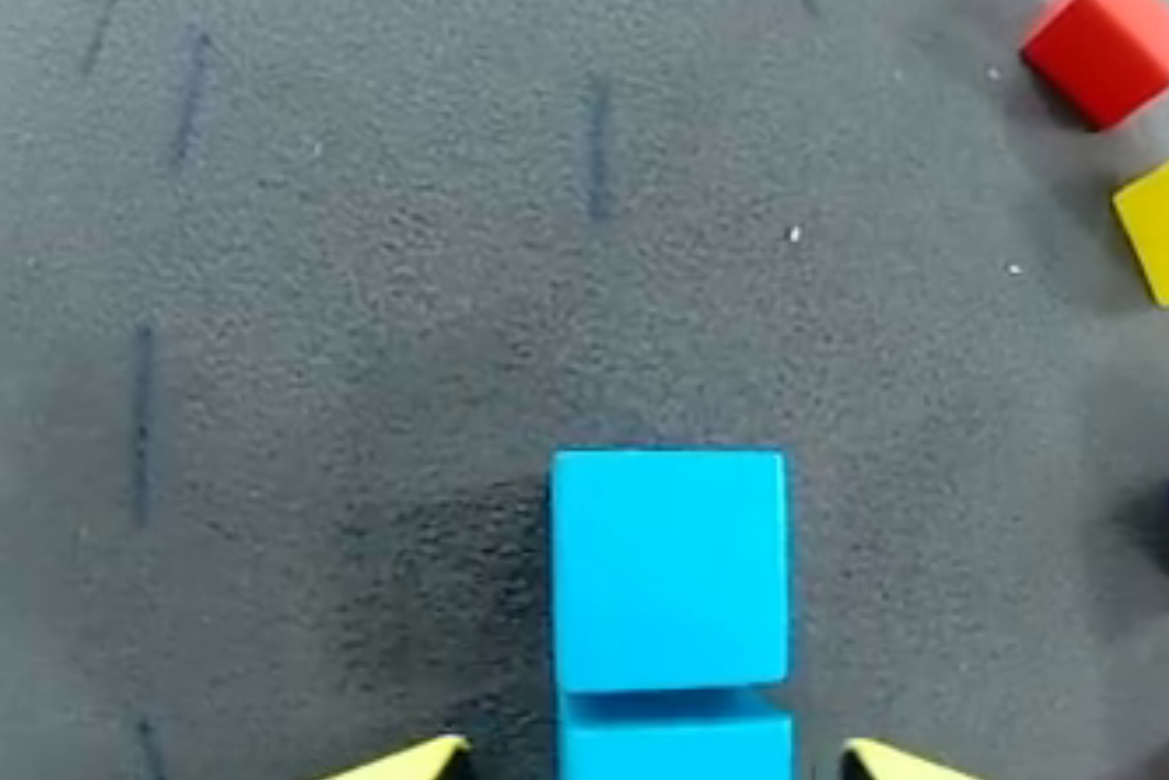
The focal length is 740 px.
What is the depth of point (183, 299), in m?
0.11
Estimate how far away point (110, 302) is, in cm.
10.8
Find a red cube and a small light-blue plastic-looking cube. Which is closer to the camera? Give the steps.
Red cube: pixel (1114, 47), depth ≈ 12.2 cm
Small light-blue plastic-looking cube: pixel (670, 543), depth ≈ 9.1 cm
Depths: 9.1 < 12.2
Answer: small light-blue plastic-looking cube
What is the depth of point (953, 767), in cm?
12.6
